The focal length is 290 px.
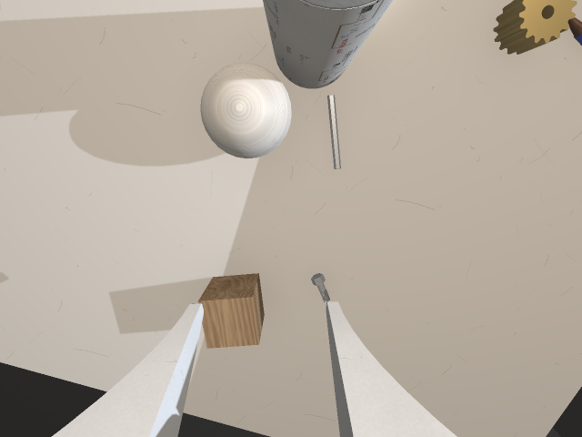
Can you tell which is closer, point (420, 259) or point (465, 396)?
point (420, 259)

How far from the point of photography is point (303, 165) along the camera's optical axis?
222 mm

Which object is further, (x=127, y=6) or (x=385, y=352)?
(x=385, y=352)

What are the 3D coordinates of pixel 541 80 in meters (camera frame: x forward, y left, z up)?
(0.206, -0.176, 0.097)

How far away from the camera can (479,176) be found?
22.2 centimetres

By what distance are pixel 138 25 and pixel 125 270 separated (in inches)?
7.26

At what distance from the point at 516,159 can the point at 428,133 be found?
2.78 inches

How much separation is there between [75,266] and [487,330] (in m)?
0.357

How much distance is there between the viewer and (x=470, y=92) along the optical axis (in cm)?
20.8

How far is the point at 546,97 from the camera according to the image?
8.20 inches

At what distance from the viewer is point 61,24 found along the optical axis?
0.656ft

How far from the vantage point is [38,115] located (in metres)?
0.215

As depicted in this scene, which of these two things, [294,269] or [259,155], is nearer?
[259,155]

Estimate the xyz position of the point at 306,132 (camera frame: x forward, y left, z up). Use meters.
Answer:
(0.216, -0.012, 0.063)

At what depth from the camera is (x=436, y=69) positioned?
205 mm

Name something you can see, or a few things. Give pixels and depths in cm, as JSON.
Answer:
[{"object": "gear", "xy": [532, 24], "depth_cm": 17.6}, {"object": "ball", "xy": [245, 110], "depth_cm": 15.9}, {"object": "block", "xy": [233, 310], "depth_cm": 20.9}, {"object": "bolt", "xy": [319, 282], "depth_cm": 23.5}, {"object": "can", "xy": [319, 35], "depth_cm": 10.5}]

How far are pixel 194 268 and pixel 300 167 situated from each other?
0.121 m

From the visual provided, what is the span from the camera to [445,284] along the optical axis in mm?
245
